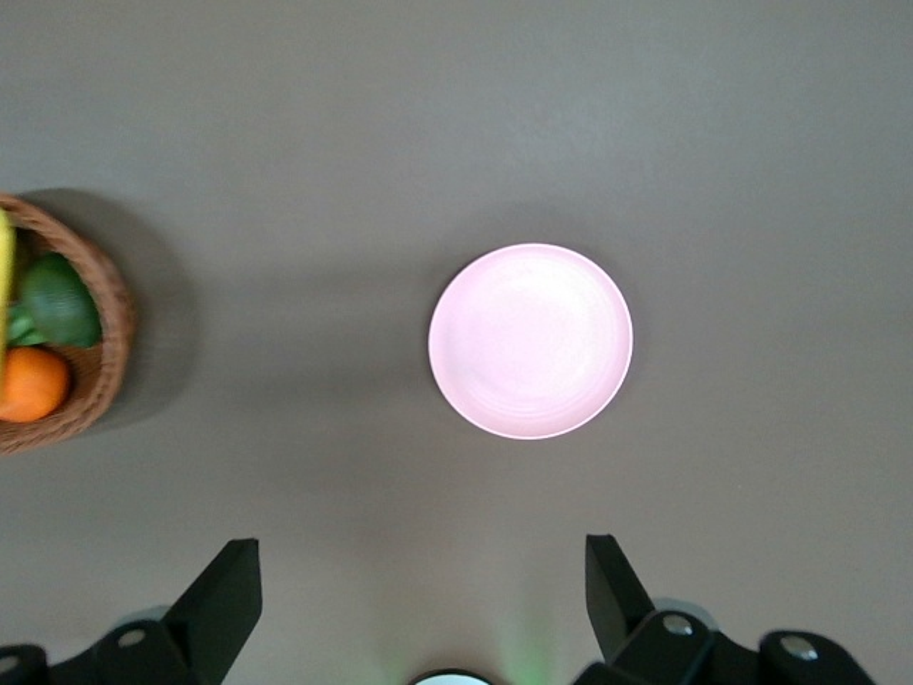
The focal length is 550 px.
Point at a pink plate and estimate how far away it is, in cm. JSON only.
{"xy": [531, 338], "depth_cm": 55.5}
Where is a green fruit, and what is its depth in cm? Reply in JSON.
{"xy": [59, 303], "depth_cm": 48.5}
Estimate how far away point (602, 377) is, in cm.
55.9
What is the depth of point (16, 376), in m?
0.513
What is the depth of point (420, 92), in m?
0.502
